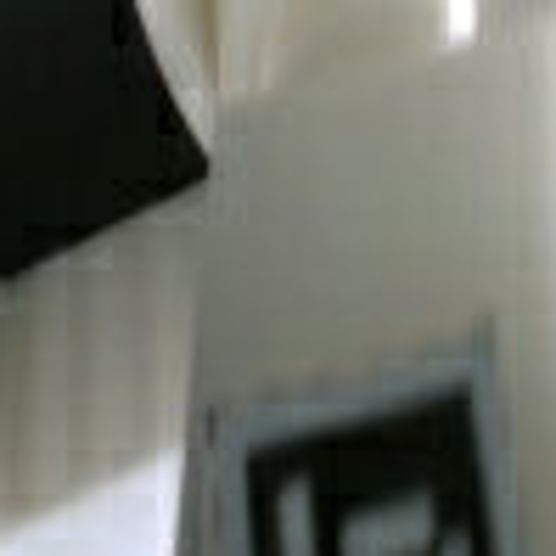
Let me know the depth of the surface at <401, 294>. Give it in mm. Digits only.
=> 75
Verify: the surface at <525, 53> has smaller depth from the camera than the surface at <126, 233>. True or false?
=> true
Compare the surface at <390, 244> with the surface at <143, 216>: which one is closer to the camera?
=> surface at <390, 244>
